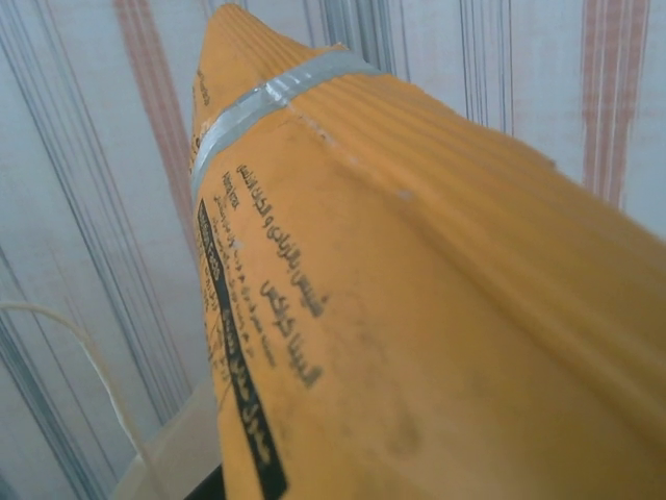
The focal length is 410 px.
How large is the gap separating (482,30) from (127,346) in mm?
520

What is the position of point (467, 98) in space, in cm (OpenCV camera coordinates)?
(14.3, -15.5, 42.6)

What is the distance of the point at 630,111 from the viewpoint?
30.0 cm

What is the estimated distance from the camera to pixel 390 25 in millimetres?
487

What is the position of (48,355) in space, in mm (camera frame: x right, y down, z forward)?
(-318, 122, 458)

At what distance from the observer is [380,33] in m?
0.499

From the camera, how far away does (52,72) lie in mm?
397

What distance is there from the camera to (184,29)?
440 millimetres

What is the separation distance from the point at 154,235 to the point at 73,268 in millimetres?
91

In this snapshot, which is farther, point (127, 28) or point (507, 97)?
point (127, 28)

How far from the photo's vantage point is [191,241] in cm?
50.0

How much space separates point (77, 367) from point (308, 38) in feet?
1.570

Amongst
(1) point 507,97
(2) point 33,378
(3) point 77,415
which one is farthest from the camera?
(3) point 77,415

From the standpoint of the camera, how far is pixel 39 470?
0.482 metres

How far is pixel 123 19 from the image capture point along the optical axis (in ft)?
1.355

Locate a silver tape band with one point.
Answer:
(276,89)

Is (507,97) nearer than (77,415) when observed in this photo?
Yes

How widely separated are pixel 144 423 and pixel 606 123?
23.57 inches
